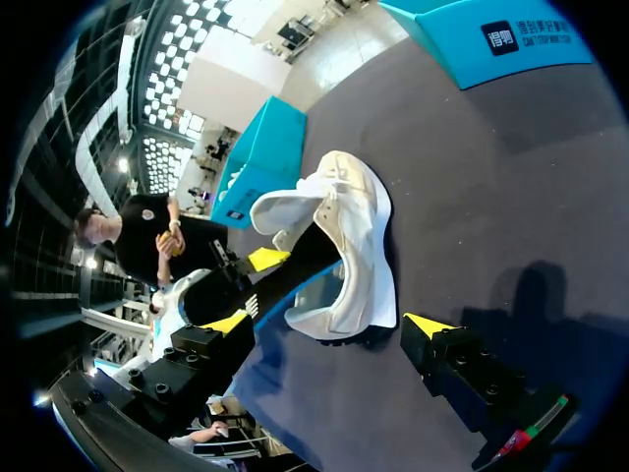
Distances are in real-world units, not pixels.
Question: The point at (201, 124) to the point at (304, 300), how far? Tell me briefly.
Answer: Around 784.5 centimetres, point to point.

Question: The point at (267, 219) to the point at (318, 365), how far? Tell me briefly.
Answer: Around 24.8 centimetres, point to point.

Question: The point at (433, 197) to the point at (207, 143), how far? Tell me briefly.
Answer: Around 806.1 centimetres, point to point.

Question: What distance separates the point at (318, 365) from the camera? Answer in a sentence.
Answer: That's 30.0 centimetres.

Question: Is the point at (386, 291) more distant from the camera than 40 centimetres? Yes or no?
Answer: No

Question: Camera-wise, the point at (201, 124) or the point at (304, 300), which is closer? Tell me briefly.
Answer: The point at (304, 300), I think.

